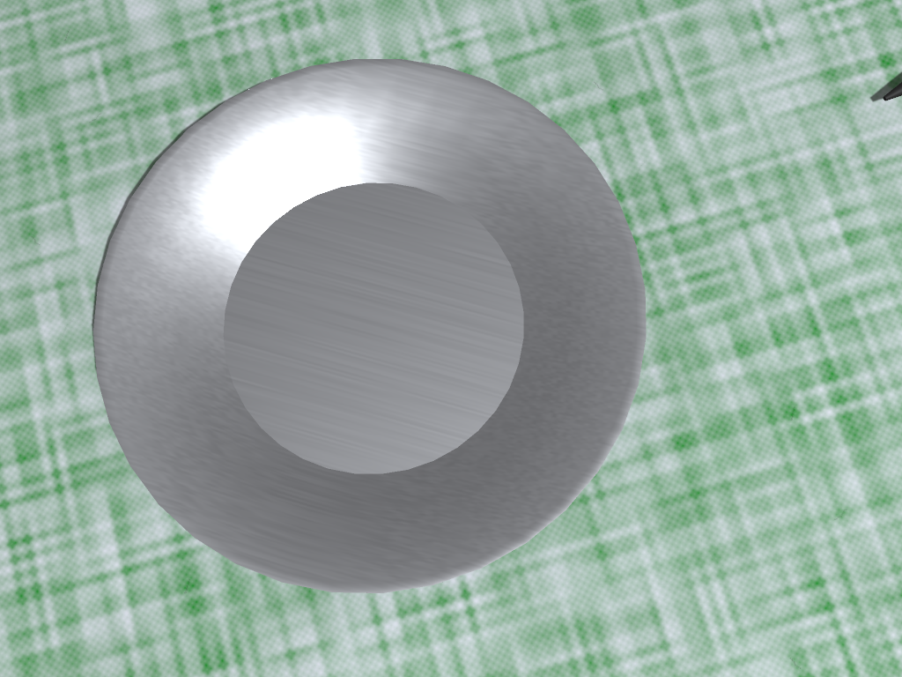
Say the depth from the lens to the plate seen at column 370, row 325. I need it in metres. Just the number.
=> 0.404
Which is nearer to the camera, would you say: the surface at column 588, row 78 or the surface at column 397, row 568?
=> surface at column 397, row 568
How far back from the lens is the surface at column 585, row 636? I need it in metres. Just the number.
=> 0.380
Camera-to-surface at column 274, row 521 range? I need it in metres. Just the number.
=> 0.379
